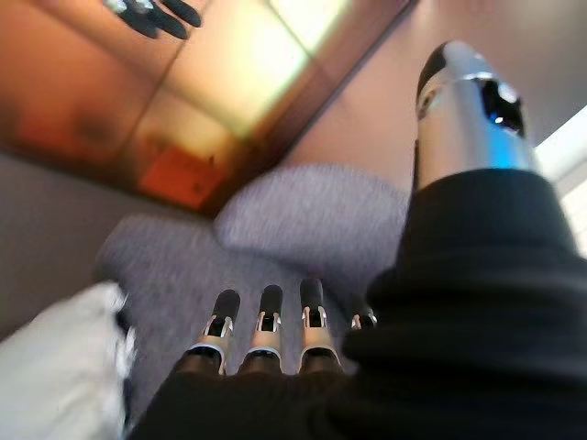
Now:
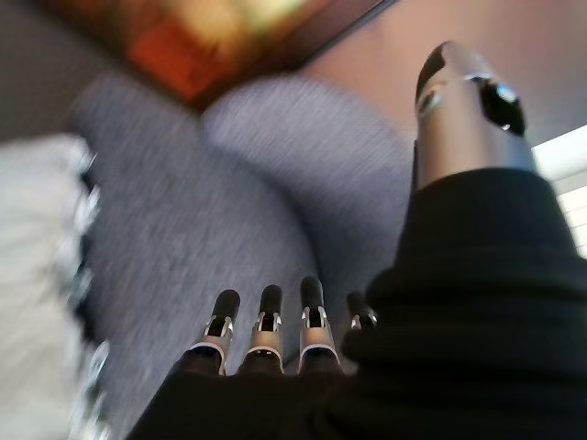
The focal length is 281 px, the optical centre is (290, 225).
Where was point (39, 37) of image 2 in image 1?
[62, 194]
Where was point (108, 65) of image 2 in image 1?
[123, 199]
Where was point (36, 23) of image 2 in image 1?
[57, 184]
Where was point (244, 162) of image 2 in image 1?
[259, 252]
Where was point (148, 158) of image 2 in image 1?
[174, 280]
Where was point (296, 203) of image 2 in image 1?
[318, 275]
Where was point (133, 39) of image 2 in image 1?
[141, 173]
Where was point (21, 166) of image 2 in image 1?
[64, 324]
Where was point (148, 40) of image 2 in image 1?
[153, 170]
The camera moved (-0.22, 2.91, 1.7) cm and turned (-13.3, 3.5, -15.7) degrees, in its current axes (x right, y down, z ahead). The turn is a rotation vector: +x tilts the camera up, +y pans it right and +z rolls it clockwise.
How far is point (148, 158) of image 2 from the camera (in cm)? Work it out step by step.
Same point in image 1: (174, 280)
Lens distortion: small
With the camera's turn undone = (174, 280) rotated by (13.3, -3.5, 15.7) degrees = (152, 179)
Shift in y = 179 - 158 = 21 px
Pixels from centre = 179 - 225 = -46 px
Depth = (focal length × move down - pixels from centre × move ahead) / shift = (281 × 2.91 - (-46) × 1.7) / 21 = (817.71 - (-78.2)) / 21 = 895.91 / 21 = 42.7 cm
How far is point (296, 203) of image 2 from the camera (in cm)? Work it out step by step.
Same point in image 1: (318, 275)
Lens distortion: small
With the camera's turn undone = (318, 275) rotated by (13.3, -3.5, 15.7) degrees = (295, 213)
Shift in y = 213 - 203 = 10 px
Pixels from centre = 213 - 225 = -12 px
Depth = (focal length × move down - pixels from centre × move ahead) / shift = (281 × 2.91 - (-12) × 1.7) / 10 = (817.71 - (-20.4)) / 10 = 838.11 / 10 = 83.8 cm
